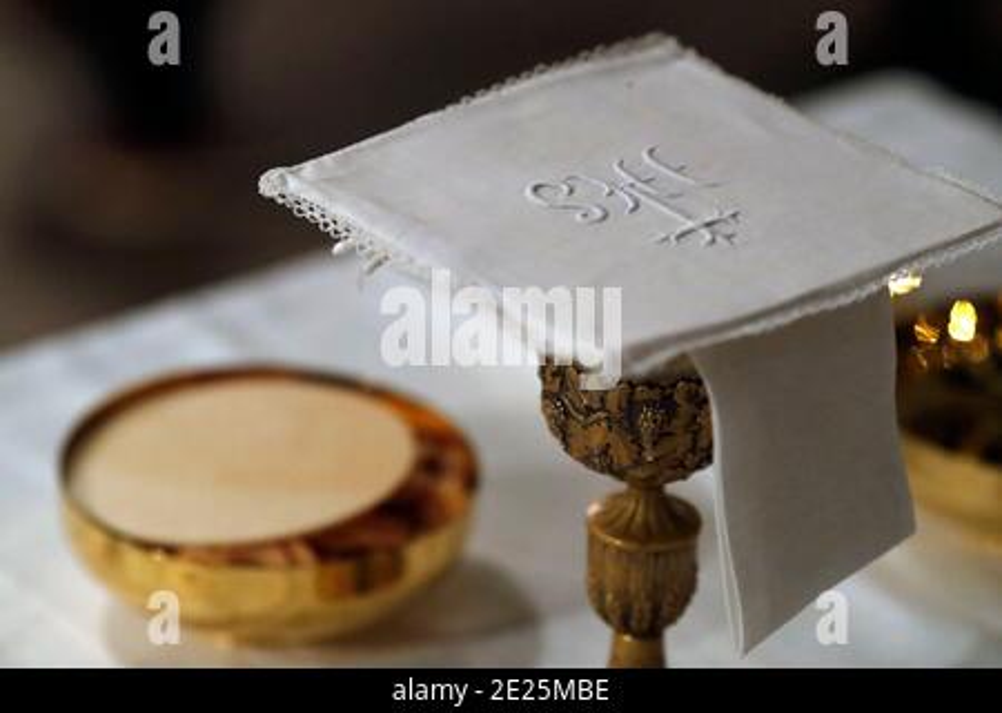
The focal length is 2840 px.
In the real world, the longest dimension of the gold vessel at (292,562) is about 0.130 meters.
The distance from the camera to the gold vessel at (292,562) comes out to 0.927 meters.
